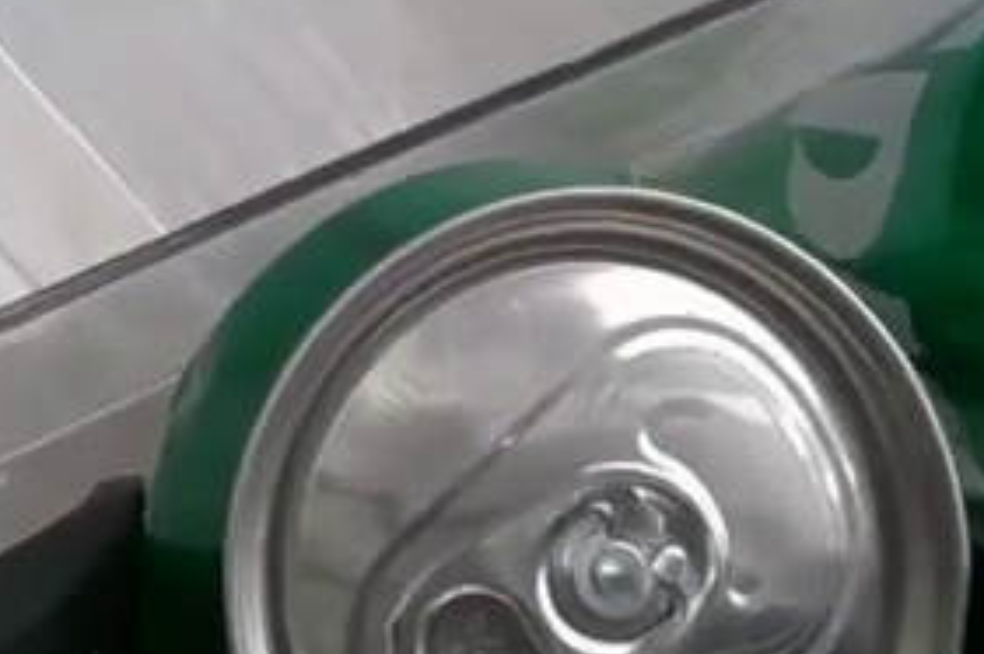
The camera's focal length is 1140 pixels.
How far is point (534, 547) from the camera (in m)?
0.083
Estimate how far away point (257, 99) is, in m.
0.208
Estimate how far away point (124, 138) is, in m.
0.203
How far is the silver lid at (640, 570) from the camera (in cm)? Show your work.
Physical size ≈ 5.5 cm
Edge pixels: (229, 570), (964, 570)
Apparent size = 964 - 229 = 735 px
Distance from the camera = focal length × physical size / apparent size = 1140 × 5.5 / 735 = 8.5 cm
